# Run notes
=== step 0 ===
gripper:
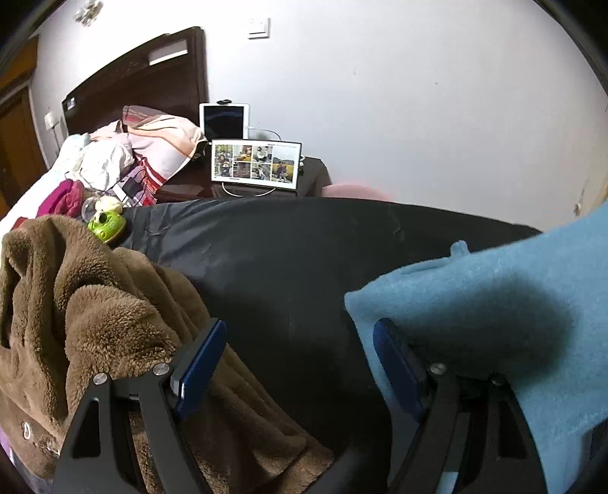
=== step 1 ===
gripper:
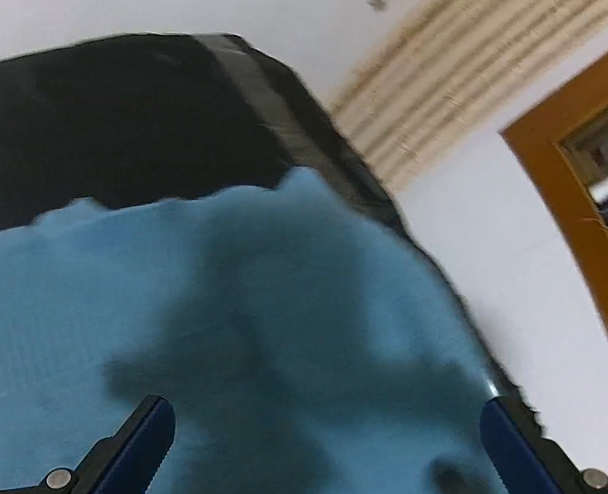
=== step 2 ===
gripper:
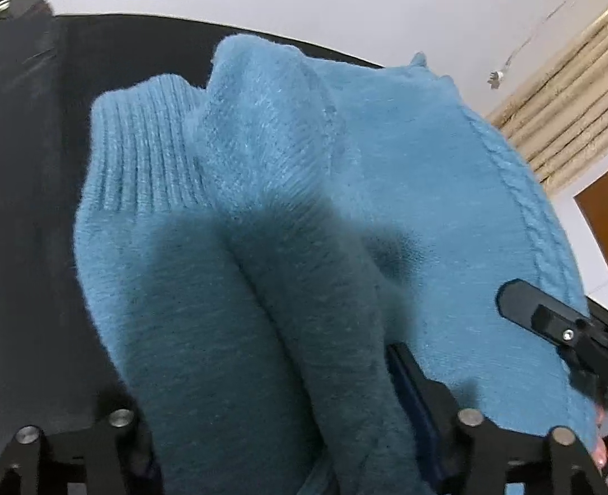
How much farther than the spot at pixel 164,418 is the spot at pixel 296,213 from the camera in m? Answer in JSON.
{"value_m": 0.023}
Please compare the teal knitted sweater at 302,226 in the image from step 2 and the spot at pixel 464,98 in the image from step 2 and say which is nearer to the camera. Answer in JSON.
{"value": "teal knitted sweater at 302,226 in the image from step 2"}
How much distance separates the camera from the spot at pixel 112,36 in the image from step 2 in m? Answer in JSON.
{"value_m": 0.213}
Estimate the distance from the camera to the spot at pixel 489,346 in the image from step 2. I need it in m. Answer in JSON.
{"value_m": 0.121}
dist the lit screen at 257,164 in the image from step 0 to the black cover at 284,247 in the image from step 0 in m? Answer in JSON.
{"value_m": 0.483}
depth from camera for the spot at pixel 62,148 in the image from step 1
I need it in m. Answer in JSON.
{"value_m": 0.233}
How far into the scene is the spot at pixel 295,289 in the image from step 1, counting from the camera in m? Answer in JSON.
{"value_m": 0.162}
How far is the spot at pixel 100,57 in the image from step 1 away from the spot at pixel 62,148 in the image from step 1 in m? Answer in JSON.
{"value_m": 0.129}
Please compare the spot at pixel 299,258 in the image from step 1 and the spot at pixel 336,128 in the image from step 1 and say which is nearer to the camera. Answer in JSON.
{"value": "spot at pixel 299,258 in the image from step 1"}
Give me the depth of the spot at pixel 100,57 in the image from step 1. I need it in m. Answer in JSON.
{"value_m": 0.294}
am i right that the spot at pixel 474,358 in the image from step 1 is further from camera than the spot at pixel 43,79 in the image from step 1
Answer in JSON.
{"value": false}
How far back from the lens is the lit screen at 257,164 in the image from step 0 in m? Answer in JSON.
{"value_m": 0.666}
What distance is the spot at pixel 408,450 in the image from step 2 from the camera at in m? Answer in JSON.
{"value_m": 0.079}
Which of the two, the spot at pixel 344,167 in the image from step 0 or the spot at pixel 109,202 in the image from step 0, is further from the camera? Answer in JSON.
{"value": "spot at pixel 344,167 in the image from step 0"}
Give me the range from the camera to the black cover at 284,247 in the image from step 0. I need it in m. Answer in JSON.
{"value_m": 0.289}
